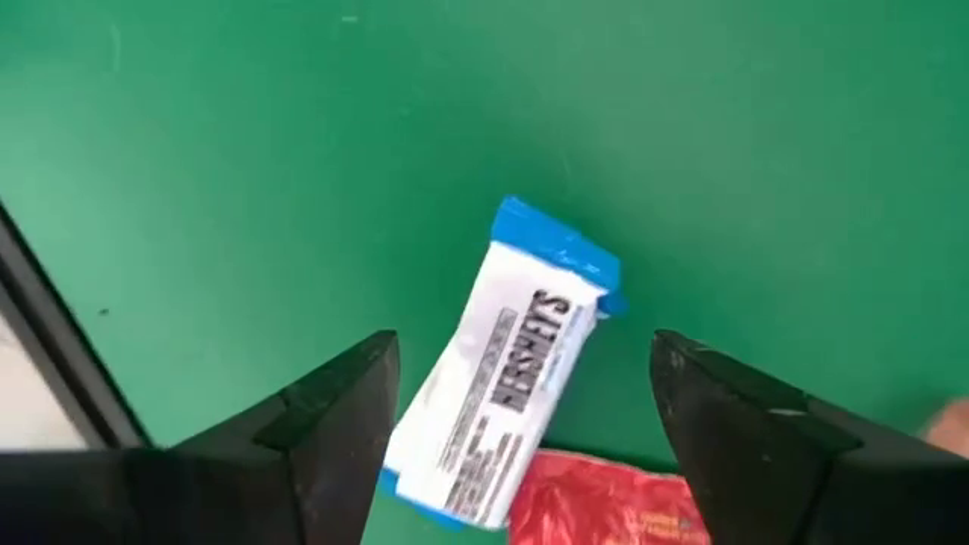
Direction in the image for moving the white-and-blue candy bar to the red candy? Answer up or down. Down
From the camera's view, is the gripper positioned to the right of the red candy? No
